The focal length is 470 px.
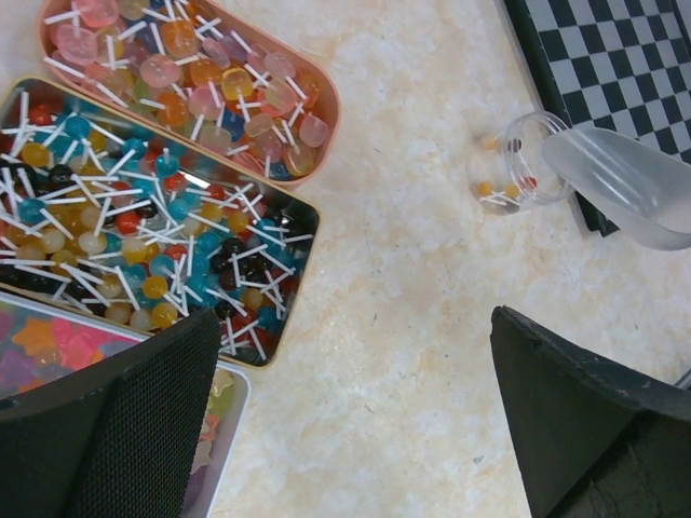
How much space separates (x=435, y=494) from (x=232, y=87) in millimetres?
349

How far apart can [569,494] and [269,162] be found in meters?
0.28

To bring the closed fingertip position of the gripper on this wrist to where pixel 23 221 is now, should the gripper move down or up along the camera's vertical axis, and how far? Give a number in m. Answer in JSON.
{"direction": "up", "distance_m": 0.040}

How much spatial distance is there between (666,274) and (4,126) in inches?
25.91

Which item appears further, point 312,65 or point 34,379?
point 312,65

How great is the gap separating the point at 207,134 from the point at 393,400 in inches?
9.63

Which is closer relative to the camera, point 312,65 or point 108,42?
point 108,42

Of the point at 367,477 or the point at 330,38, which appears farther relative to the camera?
the point at 330,38

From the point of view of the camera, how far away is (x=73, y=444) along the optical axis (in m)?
0.07

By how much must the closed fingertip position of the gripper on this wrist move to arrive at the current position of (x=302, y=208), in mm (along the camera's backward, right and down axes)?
(-175, -33, -54)

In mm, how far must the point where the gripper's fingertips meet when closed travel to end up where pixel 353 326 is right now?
223

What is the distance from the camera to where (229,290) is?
1.031 feet

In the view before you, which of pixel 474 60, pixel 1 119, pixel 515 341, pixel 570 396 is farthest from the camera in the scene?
pixel 474 60

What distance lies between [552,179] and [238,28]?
349mm

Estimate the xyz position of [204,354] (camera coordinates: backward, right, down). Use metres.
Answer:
(-0.133, -0.040, 0.027)

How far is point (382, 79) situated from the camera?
0.42 meters

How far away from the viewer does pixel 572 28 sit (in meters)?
0.52

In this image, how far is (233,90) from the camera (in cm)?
31.7

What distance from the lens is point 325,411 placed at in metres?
0.35

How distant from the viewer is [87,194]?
0.28 m

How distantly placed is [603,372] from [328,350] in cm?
28.0

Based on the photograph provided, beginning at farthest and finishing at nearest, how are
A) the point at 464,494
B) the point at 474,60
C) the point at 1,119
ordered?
the point at 474,60 → the point at 464,494 → the point at 1,119

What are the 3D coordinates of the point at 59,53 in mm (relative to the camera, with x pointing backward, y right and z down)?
(-273, -167, -120)

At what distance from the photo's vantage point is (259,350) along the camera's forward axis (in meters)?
0.31

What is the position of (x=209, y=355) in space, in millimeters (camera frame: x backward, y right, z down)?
(-139, -40, 29)

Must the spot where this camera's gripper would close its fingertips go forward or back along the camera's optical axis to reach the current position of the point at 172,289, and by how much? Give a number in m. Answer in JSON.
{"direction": "forward", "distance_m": 0.145}

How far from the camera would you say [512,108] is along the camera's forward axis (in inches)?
19.10
